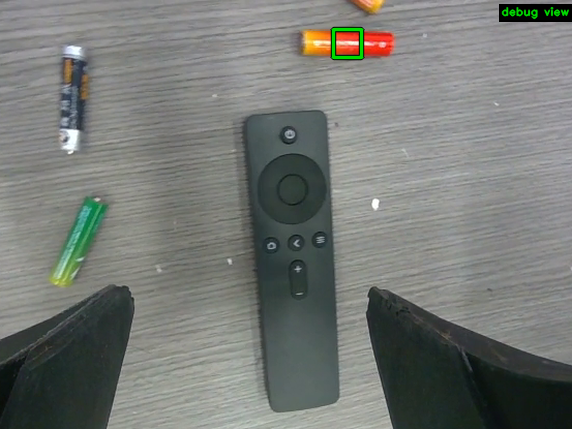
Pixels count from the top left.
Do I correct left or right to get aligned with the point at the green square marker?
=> right
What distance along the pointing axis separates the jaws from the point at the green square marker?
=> 10.4 centimetres
